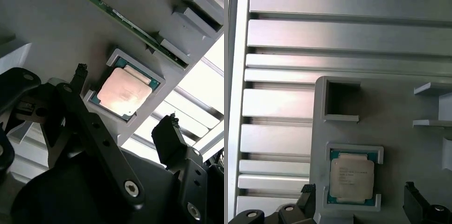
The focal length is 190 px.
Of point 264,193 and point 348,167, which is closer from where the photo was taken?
point 348,167

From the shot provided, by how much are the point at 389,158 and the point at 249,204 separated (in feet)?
0.53

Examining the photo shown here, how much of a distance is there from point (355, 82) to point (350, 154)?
0.233 ft

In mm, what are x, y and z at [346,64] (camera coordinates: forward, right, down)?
(209, 7, -53)

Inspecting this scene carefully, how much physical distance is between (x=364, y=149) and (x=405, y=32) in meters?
0.14

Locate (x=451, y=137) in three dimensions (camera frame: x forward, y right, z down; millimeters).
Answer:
(192, 120, 27)

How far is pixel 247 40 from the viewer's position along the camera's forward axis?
0.705ft

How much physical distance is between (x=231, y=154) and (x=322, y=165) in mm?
103

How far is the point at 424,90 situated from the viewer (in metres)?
0.18

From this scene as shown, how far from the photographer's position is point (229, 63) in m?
0.22

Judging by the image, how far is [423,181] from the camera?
0.19 meters

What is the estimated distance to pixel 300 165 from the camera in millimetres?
206

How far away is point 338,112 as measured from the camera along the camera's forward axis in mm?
198

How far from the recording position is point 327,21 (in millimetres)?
216

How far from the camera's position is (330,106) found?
0.19 m

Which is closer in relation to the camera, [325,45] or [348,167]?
[348,167]

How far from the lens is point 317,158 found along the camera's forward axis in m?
0.20

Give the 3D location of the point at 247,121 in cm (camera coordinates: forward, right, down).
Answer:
(21.4, -10.5, 1.0)

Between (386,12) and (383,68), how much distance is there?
0.07 meters

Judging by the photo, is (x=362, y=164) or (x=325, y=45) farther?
(x=325, y=45)

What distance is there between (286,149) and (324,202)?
0.07m
